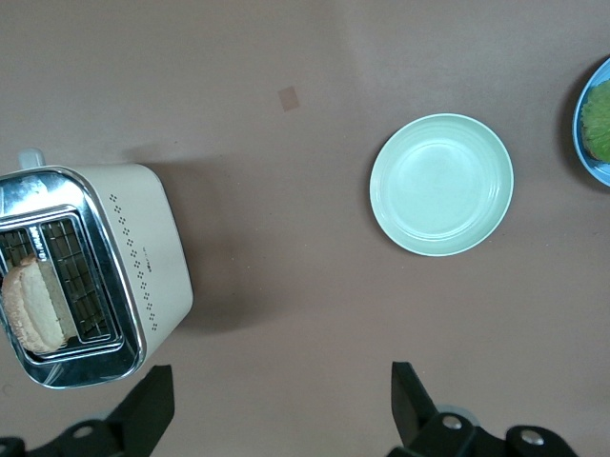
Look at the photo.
Input: Does a band rising from the image's bottom edge touch the slice at (x=36, y=309) before it touches the toaster at (x=98, y=221)?
Output: yes
Input: If the image is read out row by row starting from the top, is the toaster at (x=98, y=221) reached after the slice at (x=36, y=309)?
Output: no
Input: Where would you grab the toaster at (x=98, y=221), its right or left side, to pull it out toward the nearest side edge of the image?
Output: left
